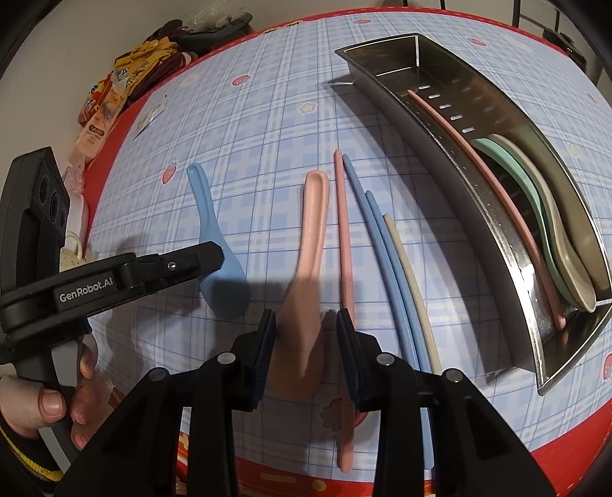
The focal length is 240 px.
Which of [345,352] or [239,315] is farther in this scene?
[239,315]

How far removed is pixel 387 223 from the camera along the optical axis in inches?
5.47

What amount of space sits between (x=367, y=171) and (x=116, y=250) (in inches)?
12.16

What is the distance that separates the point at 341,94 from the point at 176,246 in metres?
0.211

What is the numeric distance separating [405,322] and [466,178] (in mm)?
86

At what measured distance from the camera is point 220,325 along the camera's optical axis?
0.161 metres

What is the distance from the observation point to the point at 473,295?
11.3cm

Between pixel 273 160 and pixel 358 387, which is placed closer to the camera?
pixel 358 387

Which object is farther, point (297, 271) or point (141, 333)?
point (141, 333)

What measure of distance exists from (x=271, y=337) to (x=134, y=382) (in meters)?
0.210

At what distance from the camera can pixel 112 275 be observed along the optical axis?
0.071 metres

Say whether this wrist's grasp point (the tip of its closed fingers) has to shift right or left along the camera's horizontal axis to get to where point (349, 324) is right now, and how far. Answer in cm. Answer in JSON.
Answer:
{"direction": "right", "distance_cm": 1.9}

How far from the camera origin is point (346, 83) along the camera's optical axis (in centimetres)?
18.7

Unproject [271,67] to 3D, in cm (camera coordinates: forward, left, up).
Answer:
(23.8, 4.4, 24.9)

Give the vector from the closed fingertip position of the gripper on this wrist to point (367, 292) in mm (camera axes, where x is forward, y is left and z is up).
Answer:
(6, -36, 14)

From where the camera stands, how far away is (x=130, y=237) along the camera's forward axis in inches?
9.11

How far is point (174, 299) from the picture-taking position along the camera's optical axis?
0.182 metres

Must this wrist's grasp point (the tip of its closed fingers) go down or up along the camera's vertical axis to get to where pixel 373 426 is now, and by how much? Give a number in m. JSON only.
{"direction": "down", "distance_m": 0.069}

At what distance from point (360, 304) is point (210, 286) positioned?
102 millimetres

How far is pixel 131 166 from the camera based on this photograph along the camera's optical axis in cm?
28.8

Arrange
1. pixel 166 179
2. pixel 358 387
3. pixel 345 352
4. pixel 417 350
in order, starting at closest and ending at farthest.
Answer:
pixel 358 387 → pixel 345 352 → pixel 417 350 → pixel 166 179

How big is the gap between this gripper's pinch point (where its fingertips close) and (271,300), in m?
0.034

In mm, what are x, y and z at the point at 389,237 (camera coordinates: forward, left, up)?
(137, -52, 11)

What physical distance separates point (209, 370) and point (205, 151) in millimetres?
226

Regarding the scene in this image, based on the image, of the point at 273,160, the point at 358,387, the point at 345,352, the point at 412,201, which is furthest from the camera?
the point at 273,160

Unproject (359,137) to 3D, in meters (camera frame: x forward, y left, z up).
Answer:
(0.165, -0.043, 0.092)

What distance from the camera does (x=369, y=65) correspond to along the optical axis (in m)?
0.166
